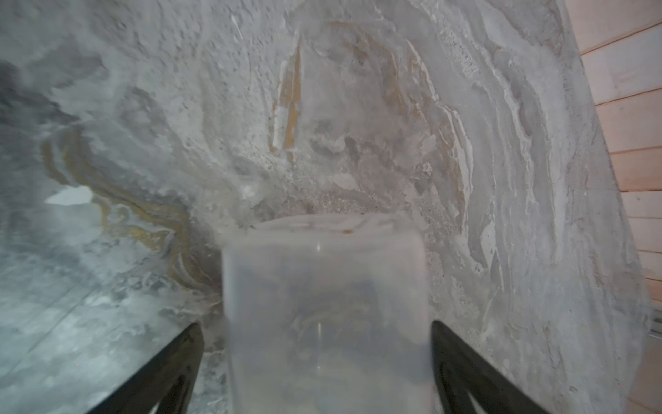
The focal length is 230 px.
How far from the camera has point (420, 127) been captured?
0.508ft

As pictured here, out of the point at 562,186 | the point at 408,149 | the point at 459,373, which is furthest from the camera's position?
the point at 562,186

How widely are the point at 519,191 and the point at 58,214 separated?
0.301 metres

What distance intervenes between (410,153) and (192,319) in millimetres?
150

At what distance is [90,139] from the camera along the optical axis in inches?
3.45

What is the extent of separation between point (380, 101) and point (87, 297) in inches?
6.49

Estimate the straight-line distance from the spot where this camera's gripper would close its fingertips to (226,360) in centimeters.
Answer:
4.9

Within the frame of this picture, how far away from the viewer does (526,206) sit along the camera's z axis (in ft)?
0.691

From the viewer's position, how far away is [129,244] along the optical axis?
9.4cm

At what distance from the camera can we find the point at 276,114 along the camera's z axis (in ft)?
0.380

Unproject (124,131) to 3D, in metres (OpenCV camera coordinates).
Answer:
(-0.077, -0.027, 0.092)

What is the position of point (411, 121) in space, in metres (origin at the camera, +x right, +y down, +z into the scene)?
(0.062, -0.051, 0.151)

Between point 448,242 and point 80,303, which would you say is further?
point 448,242

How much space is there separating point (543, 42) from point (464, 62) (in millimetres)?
117

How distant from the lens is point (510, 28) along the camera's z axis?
192 mm

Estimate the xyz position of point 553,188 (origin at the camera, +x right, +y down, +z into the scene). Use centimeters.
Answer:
(23.5, -1.4, 23.0)

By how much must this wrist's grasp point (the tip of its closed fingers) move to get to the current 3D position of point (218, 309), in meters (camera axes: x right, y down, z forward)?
(-0.047, -0.005, 0.013)

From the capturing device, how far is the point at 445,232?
168 mm

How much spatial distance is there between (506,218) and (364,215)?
0.486 feet

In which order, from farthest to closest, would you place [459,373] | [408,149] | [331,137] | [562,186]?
1. [562,186]
2. [408,149]
3. [331,137]
4. [459,373]

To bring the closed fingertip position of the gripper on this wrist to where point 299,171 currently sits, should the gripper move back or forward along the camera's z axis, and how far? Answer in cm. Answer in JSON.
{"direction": "forward", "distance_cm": 2.6}

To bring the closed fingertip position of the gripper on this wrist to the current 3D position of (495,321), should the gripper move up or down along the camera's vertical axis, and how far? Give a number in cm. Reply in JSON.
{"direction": "down", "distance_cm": 4.3}

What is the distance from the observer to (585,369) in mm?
277

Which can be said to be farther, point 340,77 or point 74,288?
point 340,77

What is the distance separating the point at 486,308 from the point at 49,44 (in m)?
0.294

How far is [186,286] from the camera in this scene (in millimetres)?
102
